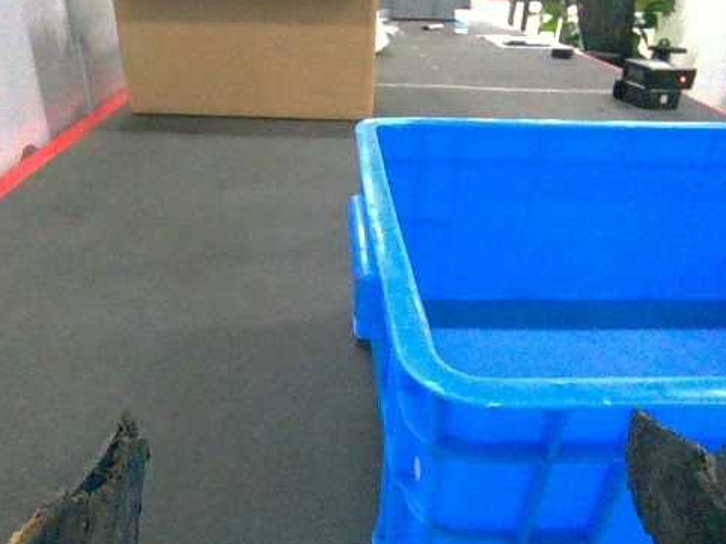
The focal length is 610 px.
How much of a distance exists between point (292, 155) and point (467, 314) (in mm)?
527

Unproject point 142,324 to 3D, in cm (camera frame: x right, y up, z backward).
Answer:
(-19.1, -4.6, -51.9)

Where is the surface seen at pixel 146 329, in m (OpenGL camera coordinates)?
(-0.186, -0.049, -0.514)

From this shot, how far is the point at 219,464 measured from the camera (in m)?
0.38

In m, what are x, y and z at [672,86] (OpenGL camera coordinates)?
(0.634, 0.379, -1.296)

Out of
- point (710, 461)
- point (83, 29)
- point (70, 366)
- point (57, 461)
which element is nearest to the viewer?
point (710, 461)

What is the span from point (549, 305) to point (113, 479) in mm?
496

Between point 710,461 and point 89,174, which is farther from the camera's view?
point 89,174

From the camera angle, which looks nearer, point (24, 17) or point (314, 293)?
point (314, 293)

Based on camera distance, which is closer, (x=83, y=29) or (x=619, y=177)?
(x=619, y=177)

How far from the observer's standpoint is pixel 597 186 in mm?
496

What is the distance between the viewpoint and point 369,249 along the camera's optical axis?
1.026ft

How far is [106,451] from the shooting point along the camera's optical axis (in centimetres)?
8.8

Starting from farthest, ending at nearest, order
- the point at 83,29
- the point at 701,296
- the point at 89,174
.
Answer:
the point at 83,29, the point at 89,174, the point at 701,296

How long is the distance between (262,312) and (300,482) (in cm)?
20.7

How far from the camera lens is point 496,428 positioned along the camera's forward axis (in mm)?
204

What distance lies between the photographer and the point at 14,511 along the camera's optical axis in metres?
0.34

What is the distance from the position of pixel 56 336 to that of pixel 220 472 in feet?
0.74

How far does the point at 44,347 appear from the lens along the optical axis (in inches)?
19.12

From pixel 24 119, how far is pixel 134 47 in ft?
0.80

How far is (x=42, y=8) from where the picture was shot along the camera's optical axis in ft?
3.27

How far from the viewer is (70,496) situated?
0.262ft
